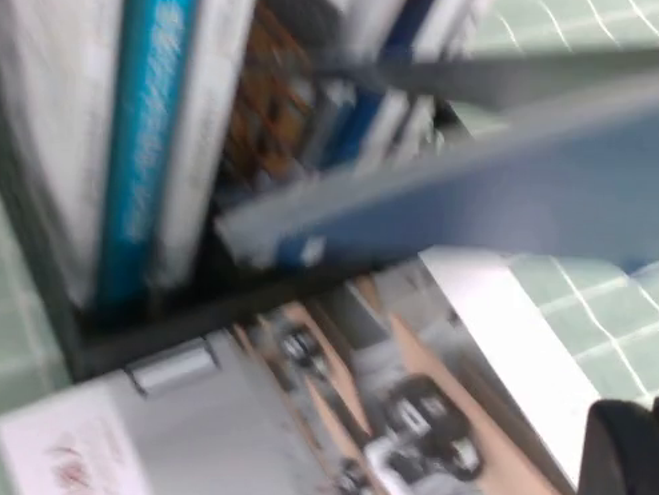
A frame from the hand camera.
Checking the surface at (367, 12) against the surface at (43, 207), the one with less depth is the surface at (367, 12).
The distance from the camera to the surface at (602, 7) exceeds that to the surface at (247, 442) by 30.5 cm.
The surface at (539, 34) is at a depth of 71.9 cm.
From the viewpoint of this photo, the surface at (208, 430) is 45.2 cm away.
